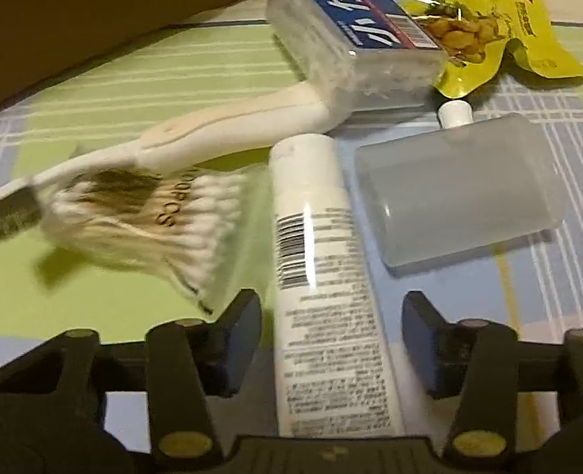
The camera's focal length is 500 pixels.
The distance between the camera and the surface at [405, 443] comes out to 6.4cm.
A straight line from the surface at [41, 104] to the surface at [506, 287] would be 23.1cm long.
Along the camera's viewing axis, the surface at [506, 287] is 18.2cm out.
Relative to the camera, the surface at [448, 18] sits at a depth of 23.4cm.
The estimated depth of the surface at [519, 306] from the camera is 17.9cm.
